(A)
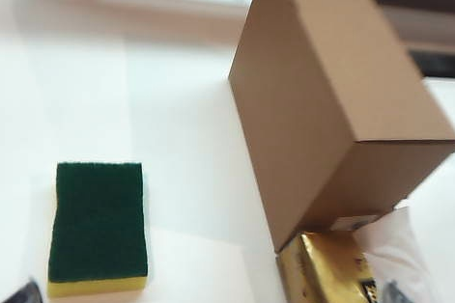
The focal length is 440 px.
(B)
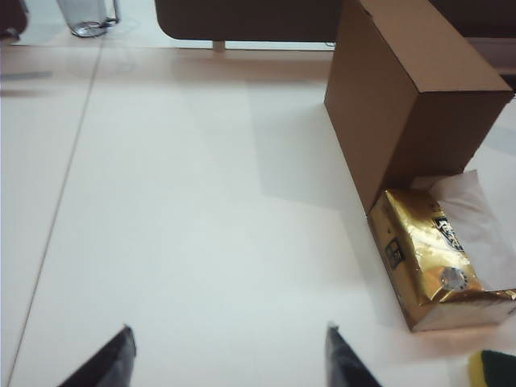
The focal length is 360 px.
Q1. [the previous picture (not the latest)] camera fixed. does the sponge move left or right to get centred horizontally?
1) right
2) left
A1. 1

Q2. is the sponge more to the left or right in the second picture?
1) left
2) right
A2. 2

